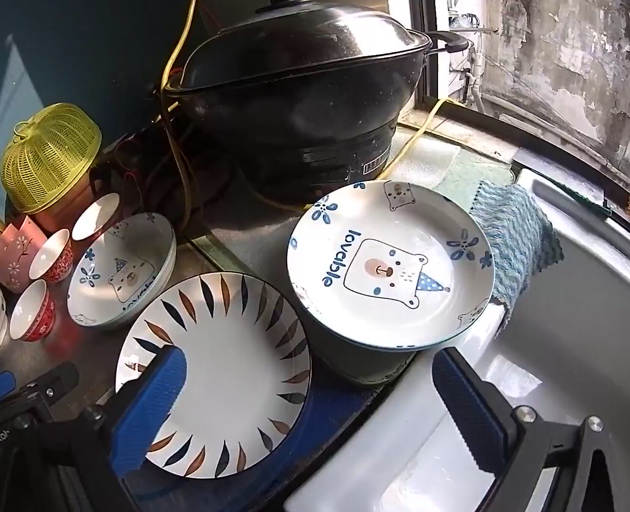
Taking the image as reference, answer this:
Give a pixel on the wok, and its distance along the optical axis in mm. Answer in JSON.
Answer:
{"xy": [304, 104], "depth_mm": 215}

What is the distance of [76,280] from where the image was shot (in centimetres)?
31.7

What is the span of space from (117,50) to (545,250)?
969 mm

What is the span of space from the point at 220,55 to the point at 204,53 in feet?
0.10

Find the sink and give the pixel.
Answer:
(573,348)

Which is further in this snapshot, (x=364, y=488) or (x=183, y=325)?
(x=183, y=325)

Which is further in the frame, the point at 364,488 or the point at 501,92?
the point at 501,92

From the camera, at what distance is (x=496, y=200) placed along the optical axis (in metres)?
0.32

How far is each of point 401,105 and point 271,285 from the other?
22.5cm

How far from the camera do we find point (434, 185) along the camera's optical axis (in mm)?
342

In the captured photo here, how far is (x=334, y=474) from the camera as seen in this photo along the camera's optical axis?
6.97 inches

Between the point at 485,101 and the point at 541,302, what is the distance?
14.023ft

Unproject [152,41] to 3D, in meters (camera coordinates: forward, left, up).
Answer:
(0.535, 0.419, 0.575)

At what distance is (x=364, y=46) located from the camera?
0.19 metres

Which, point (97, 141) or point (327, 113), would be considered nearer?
point (327, 113)

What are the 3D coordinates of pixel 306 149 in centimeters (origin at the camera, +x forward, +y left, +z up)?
(27.6, 0.7, 10.5)

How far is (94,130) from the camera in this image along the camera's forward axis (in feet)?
1.43

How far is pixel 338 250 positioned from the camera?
0.947ft

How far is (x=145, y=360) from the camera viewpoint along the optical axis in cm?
25.6
